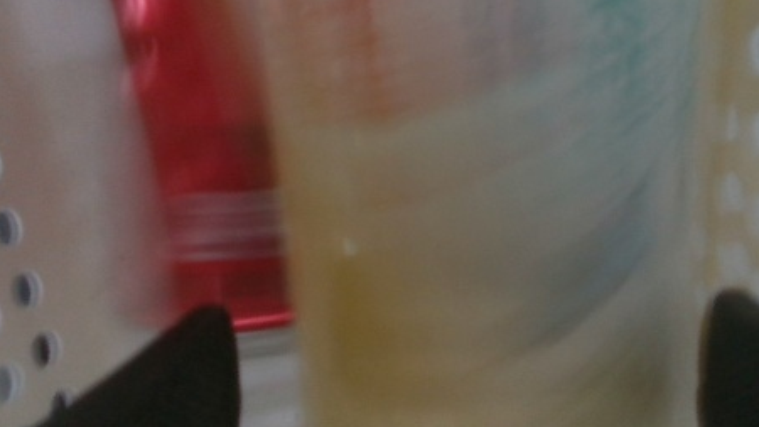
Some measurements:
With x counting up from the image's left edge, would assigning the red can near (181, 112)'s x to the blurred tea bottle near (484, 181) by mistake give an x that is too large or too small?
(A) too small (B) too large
(A) too small

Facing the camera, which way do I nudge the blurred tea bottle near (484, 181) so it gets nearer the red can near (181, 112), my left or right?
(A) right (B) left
(A) right

